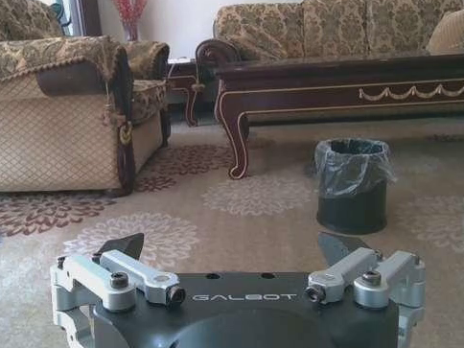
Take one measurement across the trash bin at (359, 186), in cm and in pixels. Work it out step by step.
Physical size ≈ 19.6 cm
Edge pixels: (320, 188), (386, 185)
Size in the image = √((386 - 320)² + (188 - 185)²) = 66 px
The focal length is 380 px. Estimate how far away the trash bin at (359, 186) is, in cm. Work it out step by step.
Depth = focal length · physical size / size in the image = 380 · 19.6 / 66 = 112.8 cm
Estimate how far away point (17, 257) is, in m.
1.190
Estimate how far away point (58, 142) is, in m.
1.563
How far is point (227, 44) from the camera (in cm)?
276.2
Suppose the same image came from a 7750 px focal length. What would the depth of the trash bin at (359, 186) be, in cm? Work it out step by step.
Depth = focal length · physical size / size in the image = 7750 · 19.6 / 66 = 2301.5 cm
